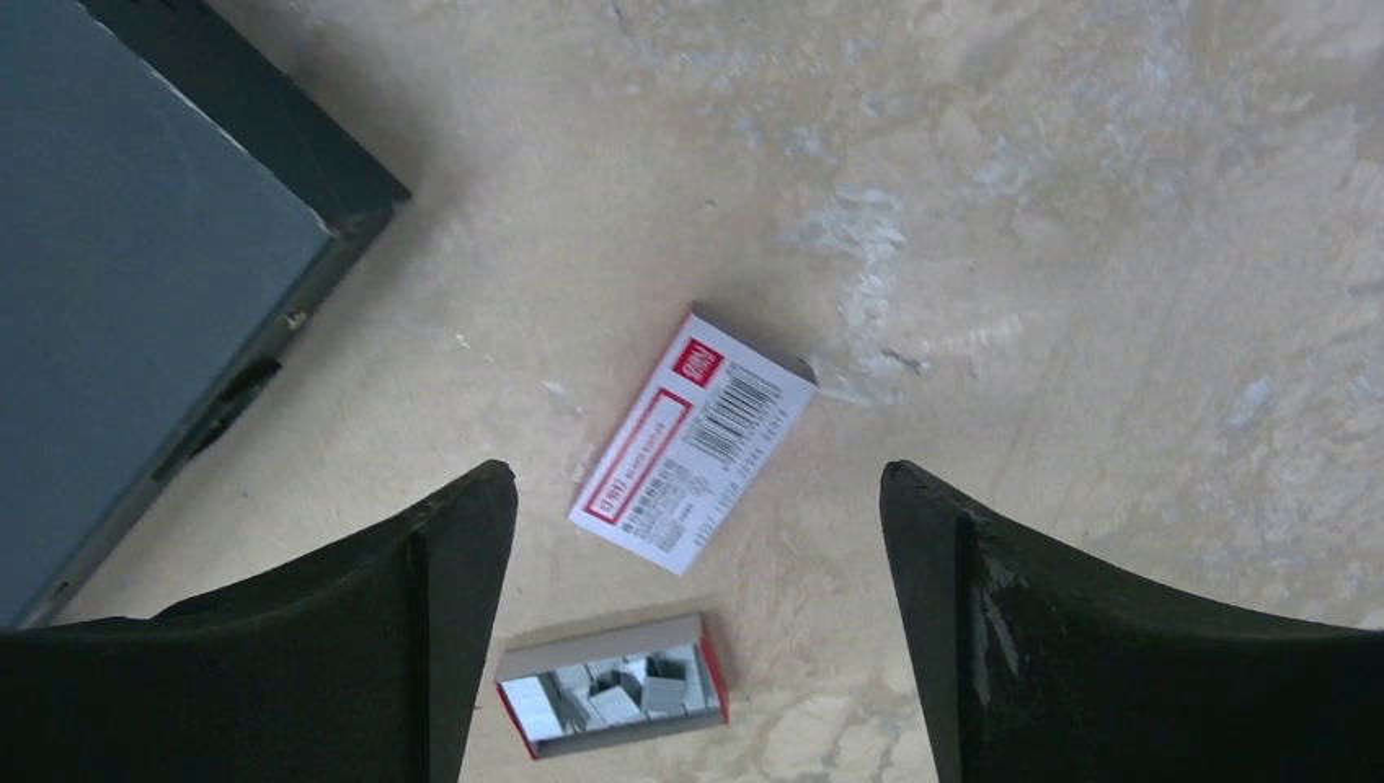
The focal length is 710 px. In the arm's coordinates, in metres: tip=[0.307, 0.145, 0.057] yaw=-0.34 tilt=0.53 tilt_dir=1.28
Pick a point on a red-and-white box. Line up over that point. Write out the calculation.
Red-and-white box: pixel (723, 400)
Spot straight below the gripper: (702, 416)
Gap right in the picture ~ 0.005 m
Gap up in the picture ~ 0.005 m
Picture right, in the arm's axes = (cos(yaw), sin(yaw)) = (cos(-0.34), sin(-0.34)) = (0.943, -0.333)
Picture up, in the arm's axes = (-sin(yaw), cos(yaw)) = (0.333, 0.943)
Move = gap right * picture right + gap up * picture up = 0.005 * (0.943, -0.333) + 0.005 * (0.333, 0.943) = (0.006, 0.003) m
New position = tip + move = (0.307, 0.145) + (0.006, 0.003) = (0.313, 0.148) m
Distance to move = sqrt(0.006**2 + 0.003**2) = 0.007 m
Lined up before the move (within 0.02 m)? 0.007 < 0.02, so yes
